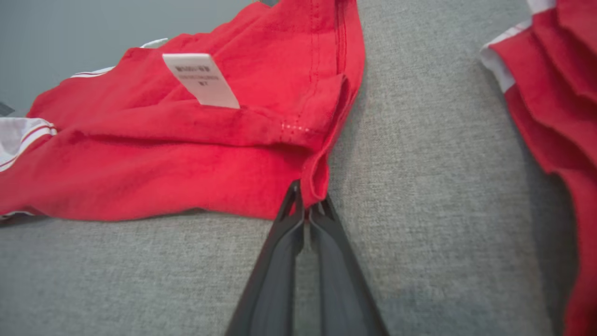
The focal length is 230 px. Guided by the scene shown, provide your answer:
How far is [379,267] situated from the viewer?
0.084 meters

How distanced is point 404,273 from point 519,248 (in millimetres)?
39

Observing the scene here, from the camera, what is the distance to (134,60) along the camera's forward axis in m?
0.242

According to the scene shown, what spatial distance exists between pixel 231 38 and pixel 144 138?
10.0 cm

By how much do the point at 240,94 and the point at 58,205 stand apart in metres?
0.138

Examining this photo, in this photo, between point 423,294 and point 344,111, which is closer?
point 423,294

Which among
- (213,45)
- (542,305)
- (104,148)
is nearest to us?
(542,305)

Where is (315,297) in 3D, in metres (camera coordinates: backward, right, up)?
(-0.084, 0.006, -0.049)

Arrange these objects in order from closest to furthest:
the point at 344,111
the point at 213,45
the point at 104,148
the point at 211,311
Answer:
the point at 211,311
the point at 344,111
the point at 104,148
the point at 213,45

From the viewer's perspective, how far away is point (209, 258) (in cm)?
10.3

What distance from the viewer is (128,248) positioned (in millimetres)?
117

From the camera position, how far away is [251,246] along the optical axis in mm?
101

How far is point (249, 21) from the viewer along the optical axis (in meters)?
0.175

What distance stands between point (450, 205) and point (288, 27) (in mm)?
151

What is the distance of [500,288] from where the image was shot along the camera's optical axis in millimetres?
71

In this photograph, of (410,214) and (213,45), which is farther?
(213,45)

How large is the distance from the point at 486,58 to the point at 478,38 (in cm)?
2.7

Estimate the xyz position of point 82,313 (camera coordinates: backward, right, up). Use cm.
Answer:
(-10.7, -11.0, -7.4)

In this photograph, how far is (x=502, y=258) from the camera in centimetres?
7.5

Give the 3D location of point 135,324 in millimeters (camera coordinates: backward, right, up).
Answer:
(-97, -73, -70)

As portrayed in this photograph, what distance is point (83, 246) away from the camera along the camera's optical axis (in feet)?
0.416

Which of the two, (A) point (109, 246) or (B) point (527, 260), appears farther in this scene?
(A) point (109, 246)

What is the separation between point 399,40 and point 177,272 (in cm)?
17.9
